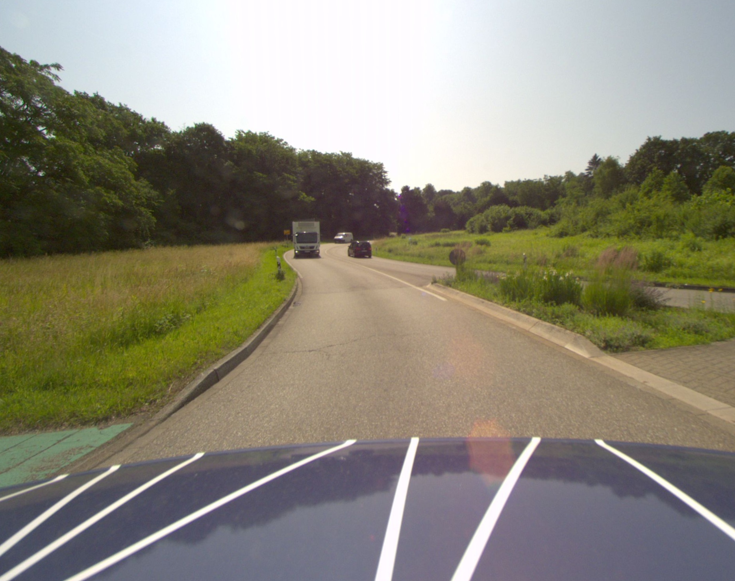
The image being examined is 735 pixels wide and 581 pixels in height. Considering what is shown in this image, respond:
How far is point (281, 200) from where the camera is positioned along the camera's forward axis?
230 feet

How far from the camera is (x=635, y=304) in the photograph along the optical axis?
21.5ft

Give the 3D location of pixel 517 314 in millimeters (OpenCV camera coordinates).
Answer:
(3039, 492, 6884)

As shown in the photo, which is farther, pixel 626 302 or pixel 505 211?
pixel 505 211

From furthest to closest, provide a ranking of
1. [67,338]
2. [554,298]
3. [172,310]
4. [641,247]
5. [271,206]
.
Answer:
[271,206]
[641,247]
[172,310]
[554,298]
[67,338]

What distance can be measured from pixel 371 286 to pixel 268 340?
7429 mm

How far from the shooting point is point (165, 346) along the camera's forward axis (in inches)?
261

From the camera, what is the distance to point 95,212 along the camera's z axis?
130 ft

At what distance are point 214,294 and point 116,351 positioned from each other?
501 centimetres

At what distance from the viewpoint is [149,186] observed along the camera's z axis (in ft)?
187

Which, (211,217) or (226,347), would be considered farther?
(211,217)

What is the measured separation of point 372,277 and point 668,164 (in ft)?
280

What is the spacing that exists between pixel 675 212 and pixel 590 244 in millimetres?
9584

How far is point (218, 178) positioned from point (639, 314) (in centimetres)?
7109

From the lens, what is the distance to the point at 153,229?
53535 mm

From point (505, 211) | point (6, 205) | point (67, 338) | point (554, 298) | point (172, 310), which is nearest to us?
point (67, 338)

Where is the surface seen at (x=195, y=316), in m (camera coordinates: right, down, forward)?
(-3.87, 0.55, 8.98)

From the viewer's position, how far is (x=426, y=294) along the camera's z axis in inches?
450

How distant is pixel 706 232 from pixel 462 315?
2110 centimetres

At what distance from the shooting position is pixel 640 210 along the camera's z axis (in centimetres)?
2467

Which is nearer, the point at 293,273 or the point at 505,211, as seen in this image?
the point at 293,273

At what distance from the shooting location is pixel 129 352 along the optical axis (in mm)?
6182

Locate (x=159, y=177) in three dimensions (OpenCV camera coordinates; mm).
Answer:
(-33220, -18596, 62316)
